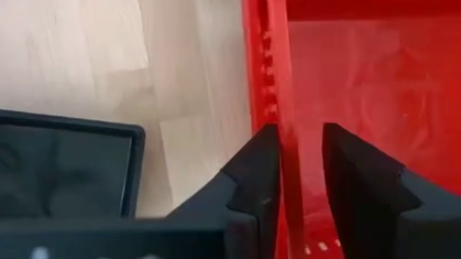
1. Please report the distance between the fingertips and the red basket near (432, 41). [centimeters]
14cm
